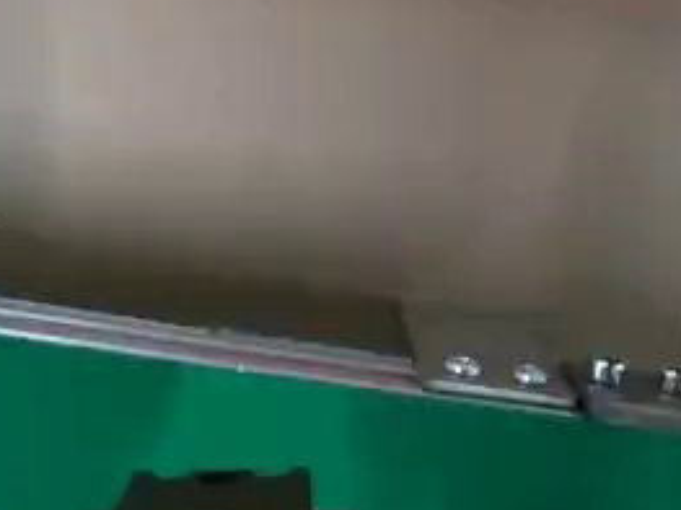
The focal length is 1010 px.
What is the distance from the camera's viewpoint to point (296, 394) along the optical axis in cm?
21.3

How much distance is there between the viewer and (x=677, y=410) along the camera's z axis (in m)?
0.213

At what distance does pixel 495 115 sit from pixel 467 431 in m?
0.093

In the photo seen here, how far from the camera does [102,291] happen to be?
0.277m

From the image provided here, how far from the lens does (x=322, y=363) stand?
21.6cm

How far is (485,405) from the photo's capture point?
21.3 centimetres

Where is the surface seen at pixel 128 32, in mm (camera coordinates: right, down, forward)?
(-57, -60, 263)

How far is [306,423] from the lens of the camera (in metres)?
0.214

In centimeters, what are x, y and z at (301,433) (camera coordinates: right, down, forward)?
(-0.8, 3.8, 21.4)

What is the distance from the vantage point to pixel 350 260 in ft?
0.906

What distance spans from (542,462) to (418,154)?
0.302ft

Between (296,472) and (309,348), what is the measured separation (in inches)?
2.77

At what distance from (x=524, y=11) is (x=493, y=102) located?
25 millimetres

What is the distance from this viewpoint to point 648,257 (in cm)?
27.7

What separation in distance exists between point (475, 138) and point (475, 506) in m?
0.100

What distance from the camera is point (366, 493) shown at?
21.7 cm

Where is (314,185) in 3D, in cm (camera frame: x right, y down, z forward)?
(-0.7, -1.9, 27.2)

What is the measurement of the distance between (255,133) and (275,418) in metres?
0.088
